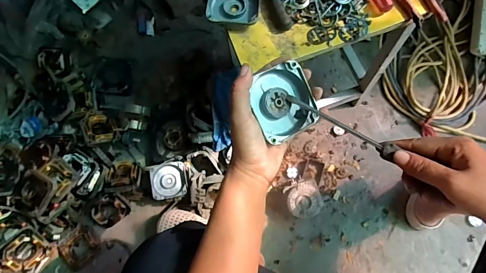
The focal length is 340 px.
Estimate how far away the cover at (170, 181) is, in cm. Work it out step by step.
Edges: (168, 161), (168, 199)
Real size ≈ 9.4 cm
Size in the image = 199 - 161 = 38 px
Distance from the camera = focal length · real size / size in the image = 340 · 9.4 / 38 = 84.1 cm
